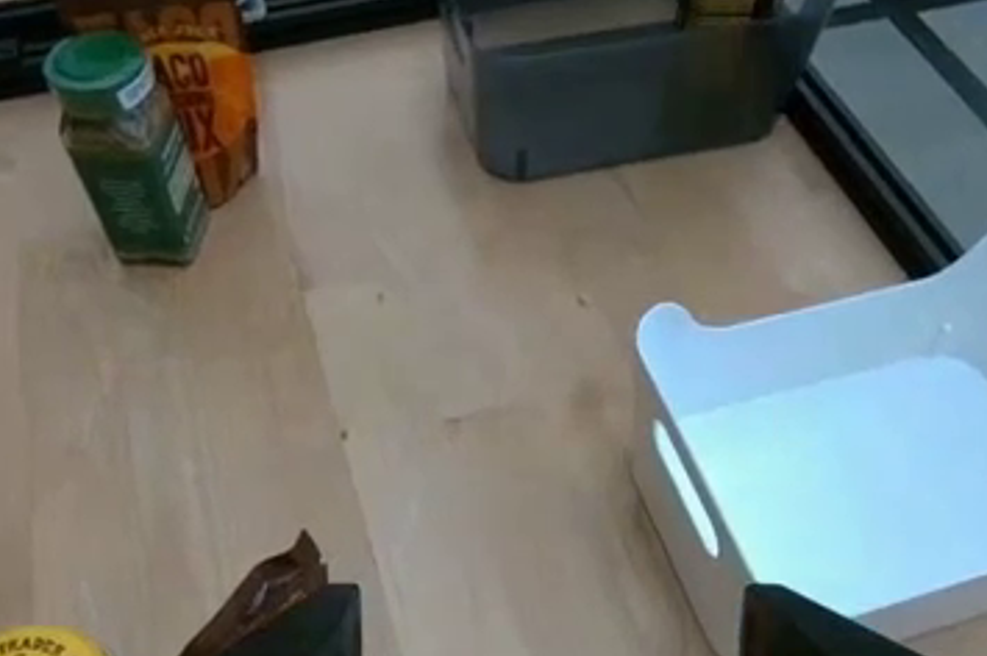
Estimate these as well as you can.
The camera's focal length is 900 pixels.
[request] Which half of the picture would contain the green-lidded jar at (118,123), left or right, after a flip that keeps the left and right edges where they are?
Options: left | right
[reply] left
[request] If this image were projected onto a see-through screen, is the green-lidded jar on the right or left for viewers behind the screen?
Options: right | left
[reply] right
